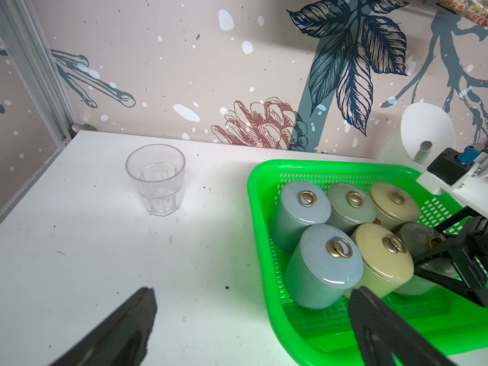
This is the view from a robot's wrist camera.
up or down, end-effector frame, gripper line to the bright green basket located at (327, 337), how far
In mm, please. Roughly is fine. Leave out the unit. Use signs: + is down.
+210
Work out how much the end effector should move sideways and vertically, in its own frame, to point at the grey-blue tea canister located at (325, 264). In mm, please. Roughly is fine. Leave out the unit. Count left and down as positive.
-79, +92
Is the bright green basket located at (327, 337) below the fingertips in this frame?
yes
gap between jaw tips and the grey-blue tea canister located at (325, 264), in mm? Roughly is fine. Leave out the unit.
157
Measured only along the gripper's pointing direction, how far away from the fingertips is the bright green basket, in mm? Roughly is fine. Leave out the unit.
91
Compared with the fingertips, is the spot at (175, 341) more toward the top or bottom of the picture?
bottom
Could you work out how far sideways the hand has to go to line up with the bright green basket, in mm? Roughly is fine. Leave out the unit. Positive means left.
-98
